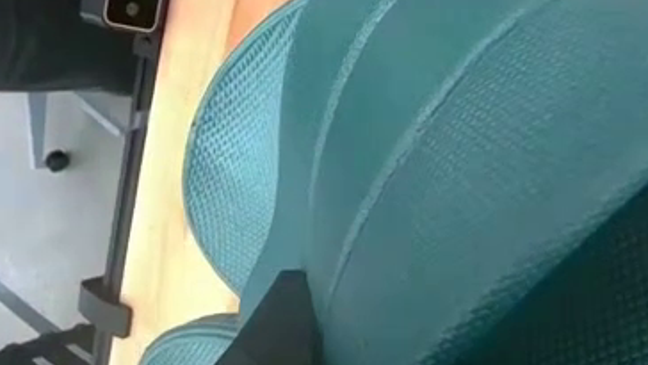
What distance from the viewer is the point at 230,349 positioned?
2.80 inches

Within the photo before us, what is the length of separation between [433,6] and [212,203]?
0.263 ft

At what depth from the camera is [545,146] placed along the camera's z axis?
0.226ft

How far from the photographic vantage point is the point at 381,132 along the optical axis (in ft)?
0.293

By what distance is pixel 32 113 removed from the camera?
175.0 centimetres

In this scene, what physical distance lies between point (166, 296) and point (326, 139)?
0.354 m

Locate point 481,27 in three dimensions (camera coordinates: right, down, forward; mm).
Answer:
(22, -22, 85)

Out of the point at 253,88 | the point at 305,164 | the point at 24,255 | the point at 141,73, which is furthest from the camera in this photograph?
the point at 24,255

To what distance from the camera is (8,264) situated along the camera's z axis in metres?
1.948

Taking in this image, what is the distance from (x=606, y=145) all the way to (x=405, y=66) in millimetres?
35

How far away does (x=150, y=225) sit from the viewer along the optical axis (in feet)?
1.401

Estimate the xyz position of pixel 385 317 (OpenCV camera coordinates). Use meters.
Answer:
(0.007, 0.017, 0.074)

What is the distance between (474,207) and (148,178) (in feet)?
1.255

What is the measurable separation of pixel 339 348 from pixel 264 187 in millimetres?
70

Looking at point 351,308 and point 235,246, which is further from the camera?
point 235,246

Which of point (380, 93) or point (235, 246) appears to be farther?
point (235, 246)

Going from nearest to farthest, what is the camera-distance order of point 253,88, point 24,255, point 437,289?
point 437,289 → point 253,88 → point 24,255

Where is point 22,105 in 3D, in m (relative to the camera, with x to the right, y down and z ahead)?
(-1.003, -0.255, 1.824)

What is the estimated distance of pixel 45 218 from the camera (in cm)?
181.4

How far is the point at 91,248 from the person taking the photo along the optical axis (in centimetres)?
170.0

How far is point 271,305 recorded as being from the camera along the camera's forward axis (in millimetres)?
87

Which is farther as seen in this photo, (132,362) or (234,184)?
(132,362)

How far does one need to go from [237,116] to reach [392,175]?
72mm
